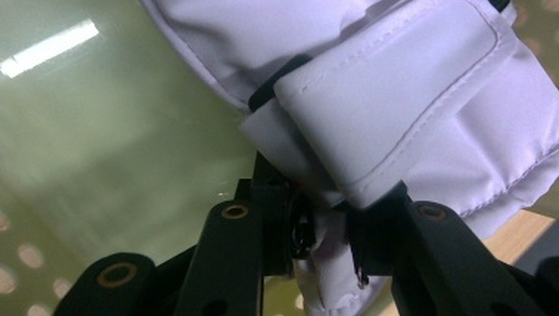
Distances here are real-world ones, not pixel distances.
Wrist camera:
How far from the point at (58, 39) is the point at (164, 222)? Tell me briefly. They're about 3.2 inches apart.
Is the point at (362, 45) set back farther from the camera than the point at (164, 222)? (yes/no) No.
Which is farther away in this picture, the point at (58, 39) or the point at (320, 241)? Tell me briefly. The point at (58, 39) is the more distant one.
